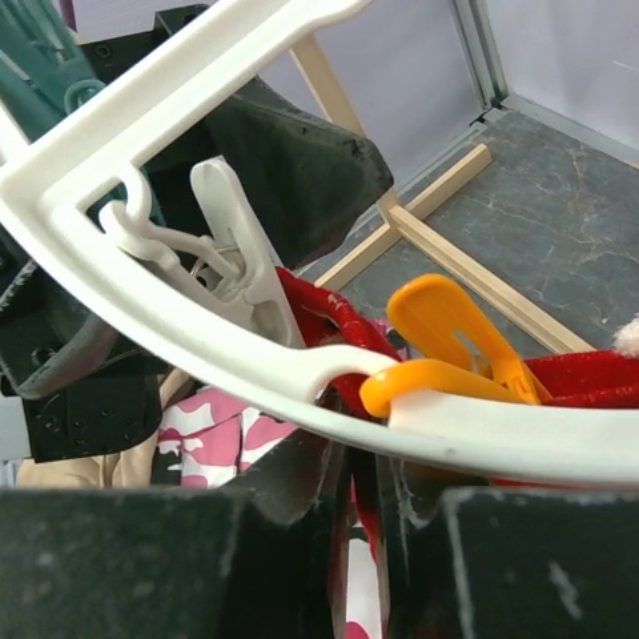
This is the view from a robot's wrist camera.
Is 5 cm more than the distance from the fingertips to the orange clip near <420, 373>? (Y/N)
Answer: N
